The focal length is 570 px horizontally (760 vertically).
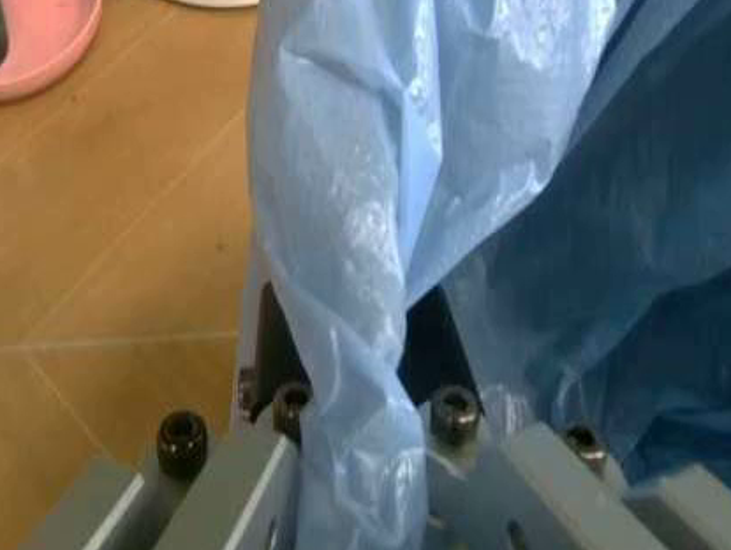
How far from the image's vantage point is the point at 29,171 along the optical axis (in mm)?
527

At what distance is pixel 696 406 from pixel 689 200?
65 millimetres

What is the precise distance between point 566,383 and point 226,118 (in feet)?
1.437

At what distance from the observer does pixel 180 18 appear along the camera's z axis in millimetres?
644

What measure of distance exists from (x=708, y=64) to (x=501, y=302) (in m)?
0.110

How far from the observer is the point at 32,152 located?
0.536 m

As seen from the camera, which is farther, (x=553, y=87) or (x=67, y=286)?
(x=67, y=286)

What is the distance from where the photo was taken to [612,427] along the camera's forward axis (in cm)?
26.1

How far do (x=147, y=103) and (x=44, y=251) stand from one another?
16.4 centimetres

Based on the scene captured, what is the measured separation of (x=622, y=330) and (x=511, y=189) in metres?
0.141

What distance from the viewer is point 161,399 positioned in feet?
1.534

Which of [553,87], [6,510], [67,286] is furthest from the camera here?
[67,286]

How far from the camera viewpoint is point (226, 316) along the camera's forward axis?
0.509 m

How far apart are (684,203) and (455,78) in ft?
0.420

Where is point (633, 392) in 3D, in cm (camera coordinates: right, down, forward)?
(11.1, 3.7, 25.5)

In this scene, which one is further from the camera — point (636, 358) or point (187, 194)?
point (187, 194)

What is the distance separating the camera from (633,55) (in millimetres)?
179

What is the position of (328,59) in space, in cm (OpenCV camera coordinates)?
(-0.6, -2.8, 9.7)

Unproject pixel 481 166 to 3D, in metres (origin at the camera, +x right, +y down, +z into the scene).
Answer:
(0.024, -0.017, 0.122)

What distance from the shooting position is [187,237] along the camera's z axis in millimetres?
534

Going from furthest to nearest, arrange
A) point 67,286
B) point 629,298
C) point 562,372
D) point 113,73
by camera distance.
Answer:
1. point 113,73
2. point 67,286
3. point 562,372
4. point 629,298

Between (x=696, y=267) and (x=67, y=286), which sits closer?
(x=696, y=267)

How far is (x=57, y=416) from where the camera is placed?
17.52 inches
